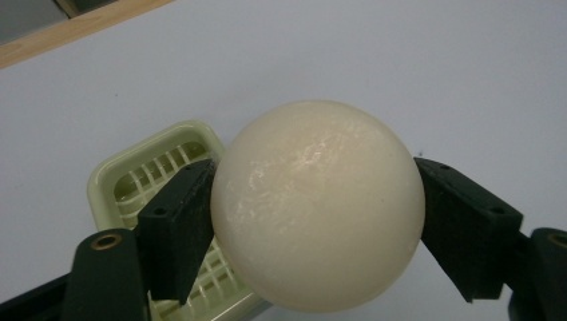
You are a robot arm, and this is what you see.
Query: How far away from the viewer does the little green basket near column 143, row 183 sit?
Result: 19.6 cm or so.
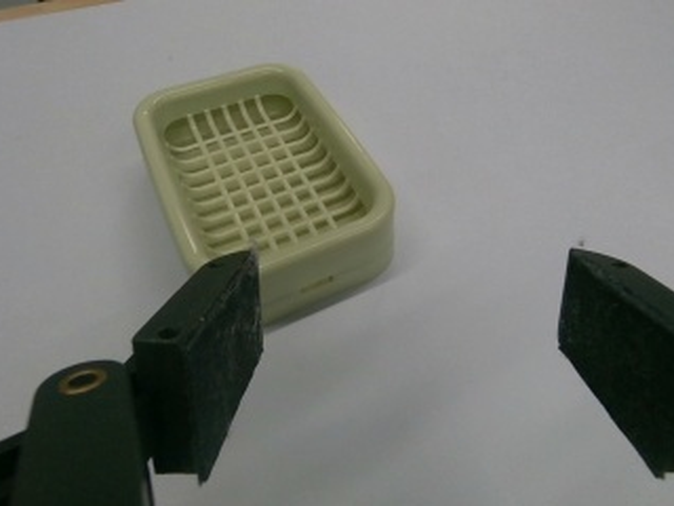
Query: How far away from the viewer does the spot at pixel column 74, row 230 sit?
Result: 21.4 cm or so.
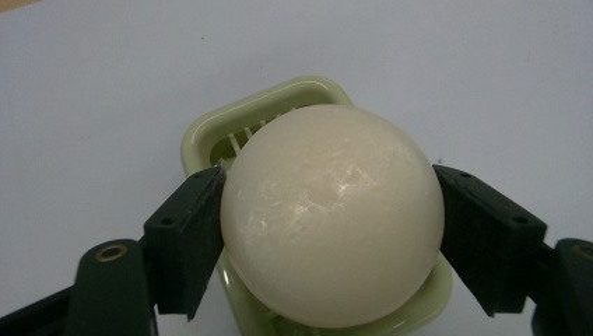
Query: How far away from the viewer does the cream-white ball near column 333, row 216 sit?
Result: 7.4 cm or so.
